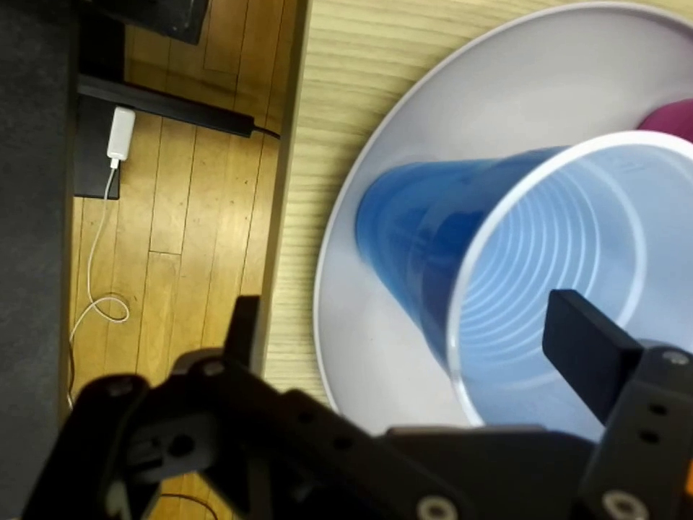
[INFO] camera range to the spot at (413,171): 21.5 centimeters
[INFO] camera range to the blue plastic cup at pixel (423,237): 16.5 centimeters
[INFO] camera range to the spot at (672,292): 18.0 centimeters
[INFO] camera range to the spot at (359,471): 7.8 centimeters
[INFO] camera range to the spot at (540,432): 10.0 centimeters
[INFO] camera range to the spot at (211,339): 99.9 centimeters
